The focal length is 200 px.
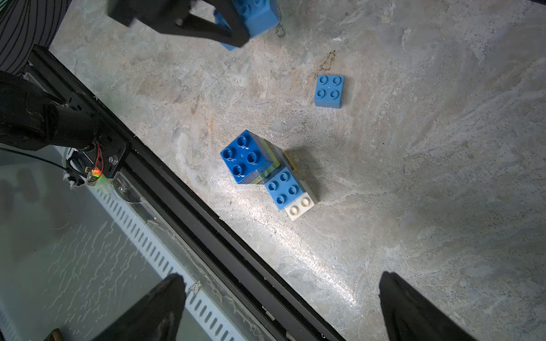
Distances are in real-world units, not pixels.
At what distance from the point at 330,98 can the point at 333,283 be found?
0.210m

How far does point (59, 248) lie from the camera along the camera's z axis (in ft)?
1.352

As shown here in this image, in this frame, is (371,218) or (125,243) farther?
(125,243)

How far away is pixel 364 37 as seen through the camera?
24.9 cm

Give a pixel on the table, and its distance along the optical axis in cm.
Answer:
[424, 176], 22.6 cm

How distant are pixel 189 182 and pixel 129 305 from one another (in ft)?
0.720

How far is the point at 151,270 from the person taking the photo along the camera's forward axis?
33.6 cm

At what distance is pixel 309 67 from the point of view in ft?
0.884

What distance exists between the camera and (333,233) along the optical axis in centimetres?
25.5

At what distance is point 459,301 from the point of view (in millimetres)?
214

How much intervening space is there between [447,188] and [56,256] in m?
0.654

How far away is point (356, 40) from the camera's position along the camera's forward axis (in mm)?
252

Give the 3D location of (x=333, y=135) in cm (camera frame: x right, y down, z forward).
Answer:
(7.7, -4.2, 25.7)

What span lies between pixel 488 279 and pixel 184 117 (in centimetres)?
42.6

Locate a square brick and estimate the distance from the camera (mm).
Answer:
(328,91), 243 mm

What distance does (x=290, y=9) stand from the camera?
0.919ft

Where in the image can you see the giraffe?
[266, 173]

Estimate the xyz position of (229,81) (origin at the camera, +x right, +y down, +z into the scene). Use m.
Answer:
(-0.065, -0.125, 0.306)

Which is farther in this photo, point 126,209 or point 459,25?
point 126,209

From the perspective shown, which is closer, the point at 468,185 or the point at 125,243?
the point at 468,185
